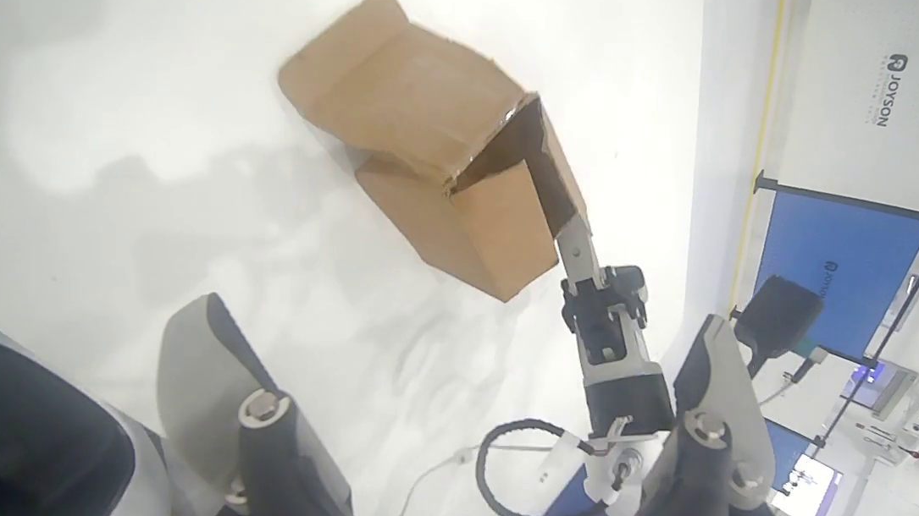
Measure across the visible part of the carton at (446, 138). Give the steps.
Physical span ~ 16.4 cm
Edges: (342, 16), (554, 265)
Apparent span = sqrt((554 - 342)**2 + (265 - 16)**2) = 327 px
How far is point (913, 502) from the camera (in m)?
4.913
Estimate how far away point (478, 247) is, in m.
0.198
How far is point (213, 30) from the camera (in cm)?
16.1
